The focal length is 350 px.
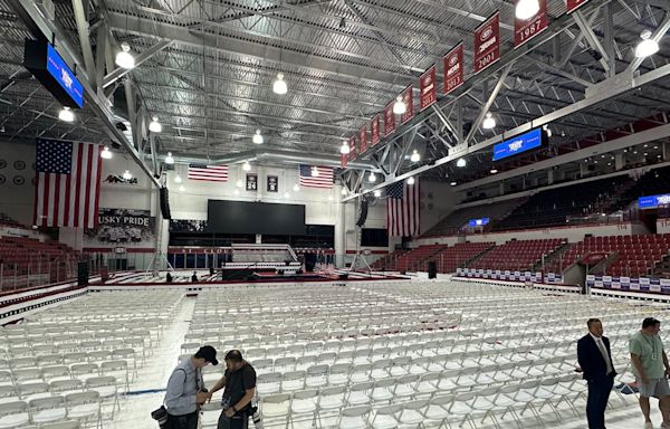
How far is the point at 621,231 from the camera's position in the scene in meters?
19.2

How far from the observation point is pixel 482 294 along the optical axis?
13.6 metres

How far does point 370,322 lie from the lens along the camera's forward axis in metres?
7.96

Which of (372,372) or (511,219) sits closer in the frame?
(372,372)

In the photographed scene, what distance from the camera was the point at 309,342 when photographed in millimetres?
6164

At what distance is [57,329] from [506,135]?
13.4 m

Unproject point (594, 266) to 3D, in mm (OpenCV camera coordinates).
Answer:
(12393, 2479, 16500)

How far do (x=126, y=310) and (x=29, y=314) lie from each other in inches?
112

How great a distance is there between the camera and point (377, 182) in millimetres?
29047

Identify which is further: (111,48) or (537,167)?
(537,167)

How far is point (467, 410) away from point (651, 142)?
24524 millimetres

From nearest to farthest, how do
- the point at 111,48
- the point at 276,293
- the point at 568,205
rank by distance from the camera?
the point at 111,48, the point at 276,293, the point at 568,205

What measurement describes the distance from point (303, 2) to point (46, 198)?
56.5 ft

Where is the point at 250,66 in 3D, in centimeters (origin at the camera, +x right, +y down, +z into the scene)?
(-321, -564, 1317)

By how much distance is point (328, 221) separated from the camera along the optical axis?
32.4 metres

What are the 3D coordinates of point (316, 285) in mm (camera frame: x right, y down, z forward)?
(-936, 3603, 17562)

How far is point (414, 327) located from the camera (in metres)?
7.63

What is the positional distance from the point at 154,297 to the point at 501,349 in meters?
11.1

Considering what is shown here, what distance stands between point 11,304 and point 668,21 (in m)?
16.7

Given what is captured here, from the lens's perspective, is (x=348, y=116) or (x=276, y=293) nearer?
(x=276, y=293)

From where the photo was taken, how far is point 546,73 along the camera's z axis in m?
14.0

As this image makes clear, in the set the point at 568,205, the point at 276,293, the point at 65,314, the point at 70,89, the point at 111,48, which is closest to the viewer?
the point at 70,89

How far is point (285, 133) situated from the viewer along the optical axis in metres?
22.2
